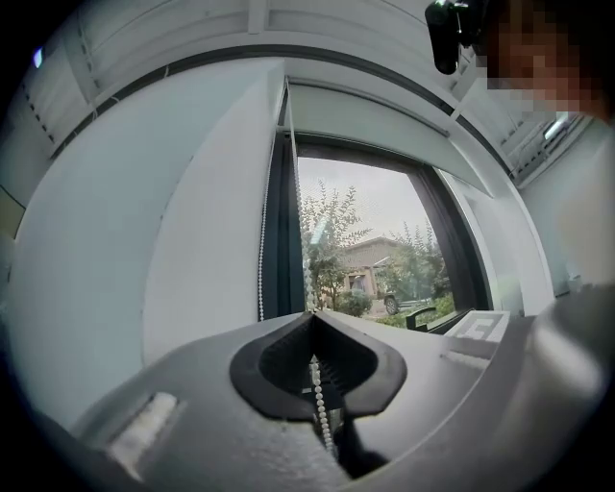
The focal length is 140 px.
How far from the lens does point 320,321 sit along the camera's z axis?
92 millimetres

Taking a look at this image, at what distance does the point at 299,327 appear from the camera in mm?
84

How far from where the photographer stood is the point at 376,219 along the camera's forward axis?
0.461 metres

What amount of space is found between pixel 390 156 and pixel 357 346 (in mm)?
767

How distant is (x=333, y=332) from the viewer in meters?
0.079

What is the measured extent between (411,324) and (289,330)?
0.438 metres

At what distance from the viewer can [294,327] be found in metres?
0.081

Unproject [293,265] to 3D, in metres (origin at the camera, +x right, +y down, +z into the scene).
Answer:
(-0.033, 0.048, 0.310)

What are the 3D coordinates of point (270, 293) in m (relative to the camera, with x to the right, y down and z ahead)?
(-0.068, 0.089, 0.247)

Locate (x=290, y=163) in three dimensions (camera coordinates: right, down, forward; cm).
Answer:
(-5.8, -26.1, 43.5)

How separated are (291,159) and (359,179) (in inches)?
10.49

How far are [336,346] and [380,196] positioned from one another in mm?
553

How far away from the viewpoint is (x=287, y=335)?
2.88 inches

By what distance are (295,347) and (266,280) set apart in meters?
0.187

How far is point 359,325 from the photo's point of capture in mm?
78

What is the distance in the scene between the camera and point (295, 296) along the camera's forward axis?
11.26 inches

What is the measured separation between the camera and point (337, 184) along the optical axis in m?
0.486
